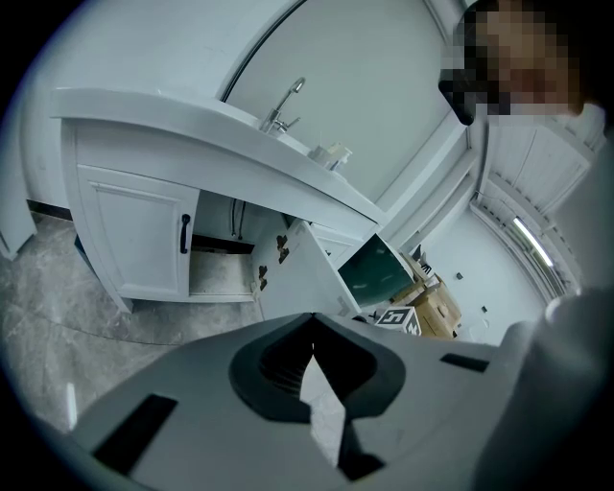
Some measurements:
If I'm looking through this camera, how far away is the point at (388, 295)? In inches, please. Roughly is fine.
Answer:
39 in.
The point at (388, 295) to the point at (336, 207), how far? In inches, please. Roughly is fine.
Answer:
36 in.
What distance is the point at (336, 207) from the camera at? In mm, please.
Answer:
409 mm.
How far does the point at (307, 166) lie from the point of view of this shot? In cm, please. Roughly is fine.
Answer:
27 cm.
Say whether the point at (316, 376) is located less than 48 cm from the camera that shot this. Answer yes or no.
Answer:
No.
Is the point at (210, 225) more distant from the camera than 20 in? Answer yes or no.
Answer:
Yes.
